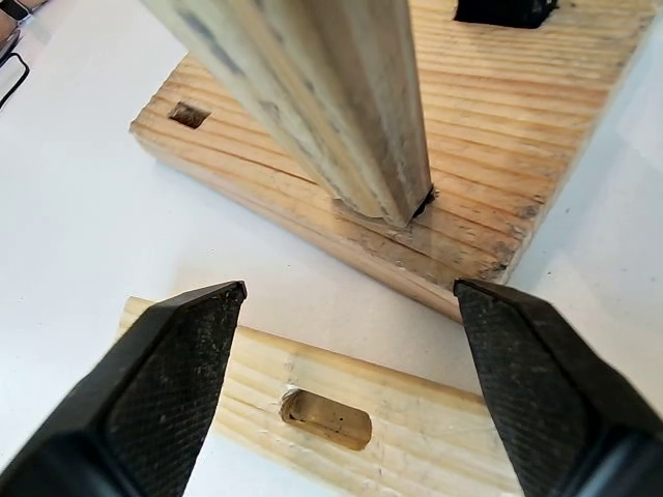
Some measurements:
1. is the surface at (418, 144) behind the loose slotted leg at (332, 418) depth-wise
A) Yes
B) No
B
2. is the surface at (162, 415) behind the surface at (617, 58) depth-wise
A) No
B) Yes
A
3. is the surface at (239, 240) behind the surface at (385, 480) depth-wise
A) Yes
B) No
A
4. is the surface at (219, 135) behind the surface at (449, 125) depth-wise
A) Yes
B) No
A
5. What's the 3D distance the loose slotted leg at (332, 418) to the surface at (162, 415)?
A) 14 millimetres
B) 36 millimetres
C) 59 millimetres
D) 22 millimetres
C
